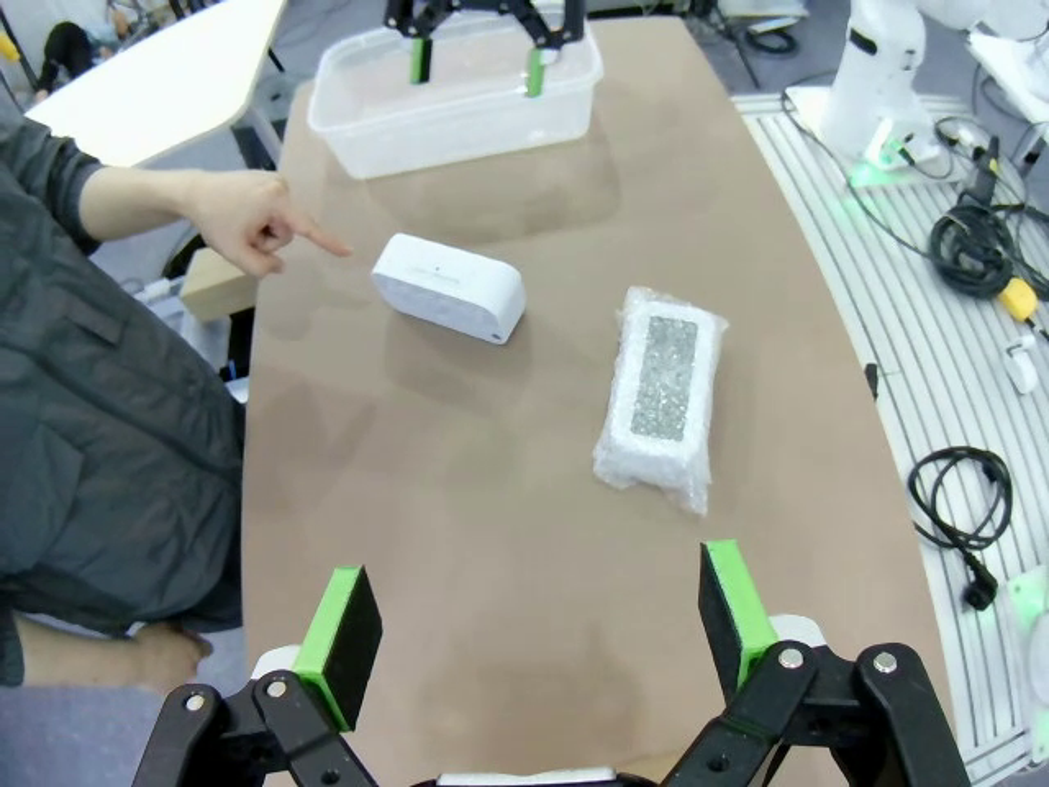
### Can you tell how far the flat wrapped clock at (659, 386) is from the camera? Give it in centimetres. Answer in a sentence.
Relative to the camera, the flat wrapped clock at (659, 386) sits at a depth of 45.8 centimetres.

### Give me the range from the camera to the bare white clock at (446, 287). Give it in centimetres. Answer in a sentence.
In camera coordinates, the bare white clock at (446, 287) has a depth of 50.0 centimetres.

